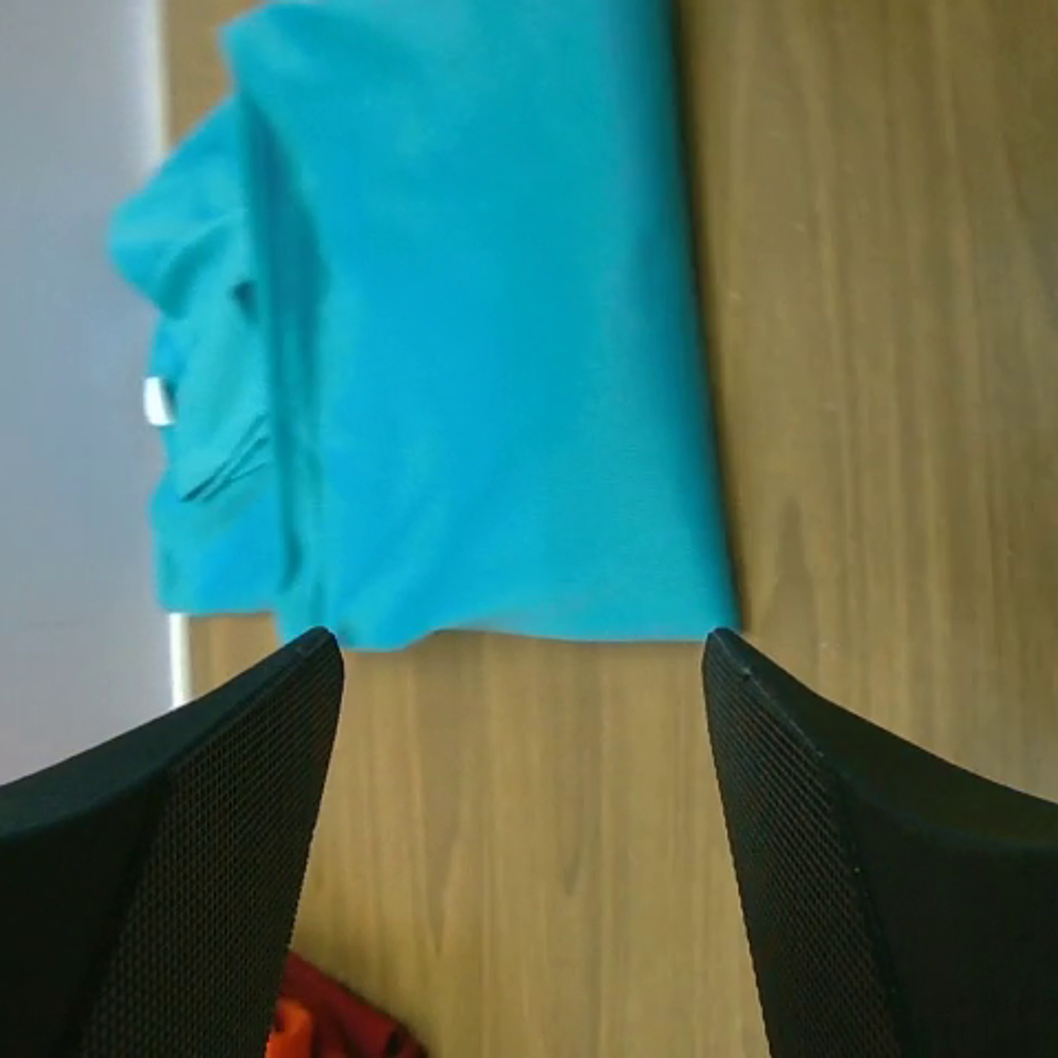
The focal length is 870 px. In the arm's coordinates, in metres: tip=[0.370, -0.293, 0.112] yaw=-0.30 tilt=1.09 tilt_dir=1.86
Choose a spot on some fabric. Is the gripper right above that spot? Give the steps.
Fabric: at (433, 188)
Spot straight below the gripper: (811, 600)
Offset right in the image ≈ -0.116 m
Offset up in the image ≈ 0.124 m
Image right, in the arm's axes = (cos(yaw), sin(yaw)) = (cos(-0.30), sin(-0.30)) = (0.955, -0.296)
Image up, in the arm's axes = (-sin(yaw), cos(yaw)) = (0.296, 0.955)
Move = offset right · image right + offset up · image up = -0.116 · (0.955, -0.296) + 0.124 · (0.296, 0.955) = (-0.074, 0.153) m
Target = tip + move = (0.370, -0.293) + (-0.074, 0.153) = (0.296, -0.140) m
Distance to move = √((-0.074)² + 0.153²) = 0.170 m
Lined up (within 0.02 m)? 0.170 ≥ 0.02, so no
